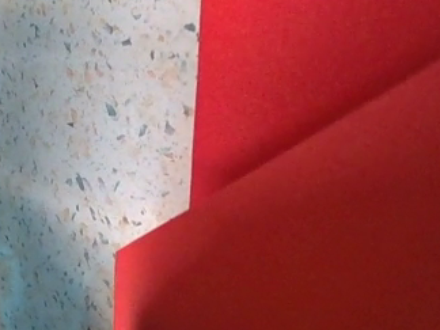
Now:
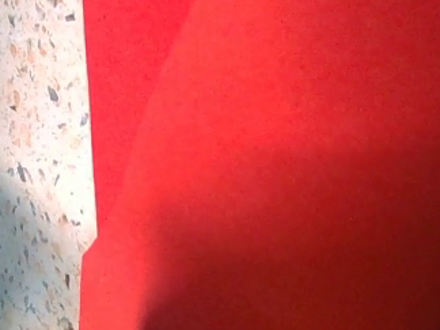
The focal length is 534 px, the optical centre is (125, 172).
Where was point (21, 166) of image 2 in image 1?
[79, 176]
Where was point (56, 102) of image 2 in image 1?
[114, 117]
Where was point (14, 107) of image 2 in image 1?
[71, 124]
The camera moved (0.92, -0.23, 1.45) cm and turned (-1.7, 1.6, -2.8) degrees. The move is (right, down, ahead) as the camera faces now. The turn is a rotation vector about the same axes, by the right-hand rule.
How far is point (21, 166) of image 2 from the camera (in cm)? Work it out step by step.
Match in image 1: (79, 176)
Lens distortion: small
Corrected for the turn = (79, 176) rotated by (1.7, -1.6, 2.8) degrees = (64, 158)
Shift in x = 64 − 21 = 43 px
Pixels from centre = 64 − 125 = -61 px
Depth = (focal length × move right − pixels from centre × move ahead) ÷ shift = (534 × 0.92 − (-61) × 1.45) ÷ 43 = (491.28 − (-88.45)) ÷ 43 = 579.73 ÷ 43 = 13.5 cm
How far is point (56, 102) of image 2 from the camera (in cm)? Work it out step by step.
Match in image 1: (114, 117)
Lens distortion: small
Corrected for the turn = (114, 117) rotated by (1.7, -1.6, 2.8) degrees = (102, 100)
Shift in x = 102 − 56 = 46 px
Pixels from centre = 102 − 125 = -23 px
Depth = (focal length × move right − pixels from centre × move ahead) ÷ shift = (534 × 0.92 − (-23) × 1.45) ÷ 46 = (491.28 − (-33.35)) ÷ 46 = 524.63 ÷ 46 = 11.4 cm
